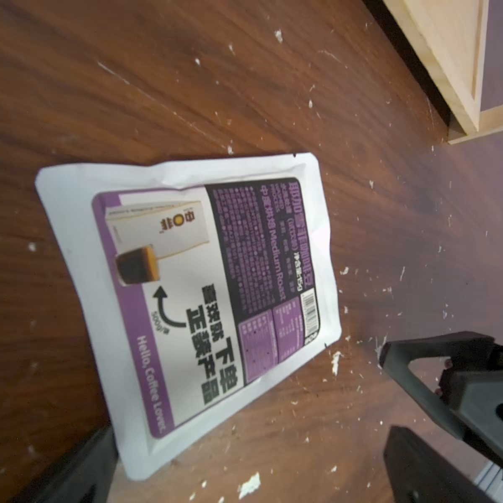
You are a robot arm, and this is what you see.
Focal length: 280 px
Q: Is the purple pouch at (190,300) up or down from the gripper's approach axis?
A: Shift up.
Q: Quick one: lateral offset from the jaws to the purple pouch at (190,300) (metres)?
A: It comes to 0.020 m left.
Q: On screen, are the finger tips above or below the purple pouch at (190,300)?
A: The finger tips appear below the purple pouch at (190,300) in the image.
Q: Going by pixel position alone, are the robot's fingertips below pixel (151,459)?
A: No.
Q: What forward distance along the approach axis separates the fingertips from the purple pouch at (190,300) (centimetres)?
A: 2.4 cm.
